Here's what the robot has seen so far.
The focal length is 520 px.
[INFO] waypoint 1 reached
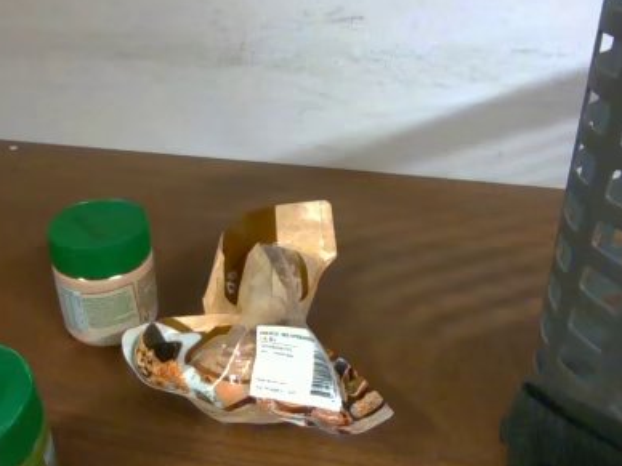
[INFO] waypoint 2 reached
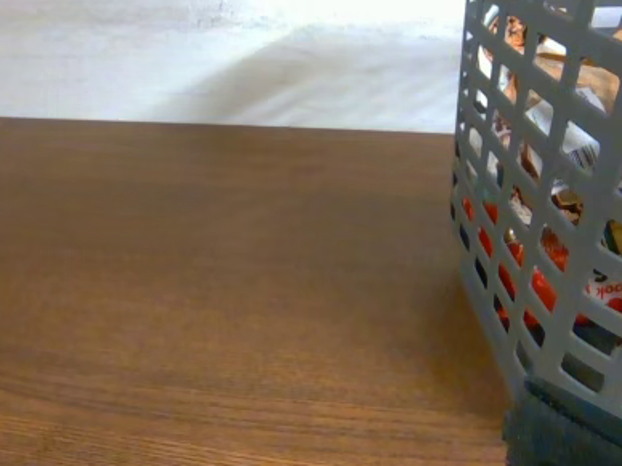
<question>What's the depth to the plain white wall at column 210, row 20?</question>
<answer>Around 56.3cm</answer>
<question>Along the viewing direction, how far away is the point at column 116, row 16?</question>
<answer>Around 56.5cm</answer>
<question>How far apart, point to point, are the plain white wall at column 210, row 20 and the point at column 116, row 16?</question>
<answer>Around 11.1cm</answer>
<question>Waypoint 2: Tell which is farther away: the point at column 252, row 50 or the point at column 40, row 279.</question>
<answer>The point at column 252, row 50</answer>
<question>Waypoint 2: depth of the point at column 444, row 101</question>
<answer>Around 60.2cm</answer>
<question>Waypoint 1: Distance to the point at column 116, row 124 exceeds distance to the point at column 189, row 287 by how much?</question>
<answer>Around 22.1cm</answer>
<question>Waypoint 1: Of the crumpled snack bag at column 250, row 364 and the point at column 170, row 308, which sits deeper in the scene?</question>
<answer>The point at column 170, row 308</answer>
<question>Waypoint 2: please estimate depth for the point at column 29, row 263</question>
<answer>Around 39.3cm</answer>
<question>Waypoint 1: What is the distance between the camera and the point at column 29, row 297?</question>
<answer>Around 38.6cm</answer>
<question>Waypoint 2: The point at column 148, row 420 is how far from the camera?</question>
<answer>Around 28.3cm</answer>
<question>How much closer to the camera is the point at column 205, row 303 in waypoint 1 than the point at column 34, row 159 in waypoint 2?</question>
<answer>23.1cm</answer>
